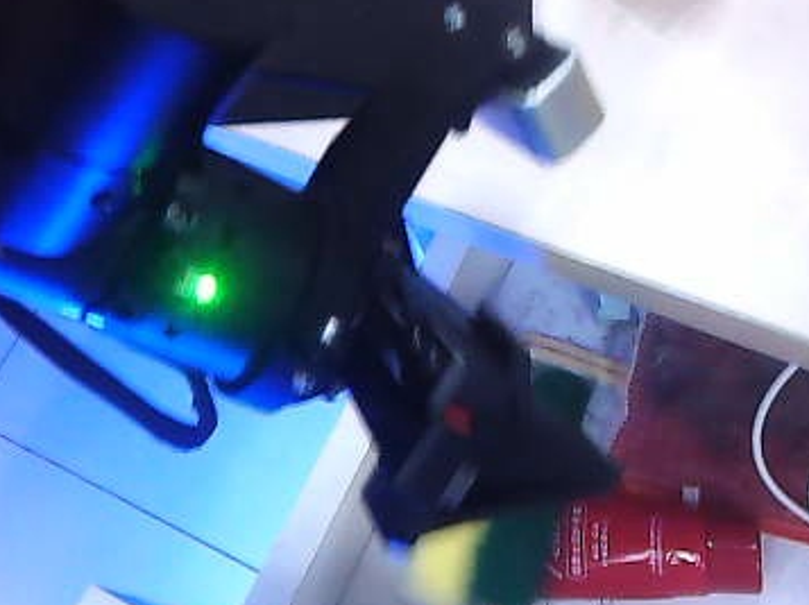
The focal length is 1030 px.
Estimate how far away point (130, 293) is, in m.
0.249
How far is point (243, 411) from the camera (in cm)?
115.8
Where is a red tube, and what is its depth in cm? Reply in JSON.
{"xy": [624, 547], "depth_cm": 44.6}
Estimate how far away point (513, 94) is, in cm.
26.4
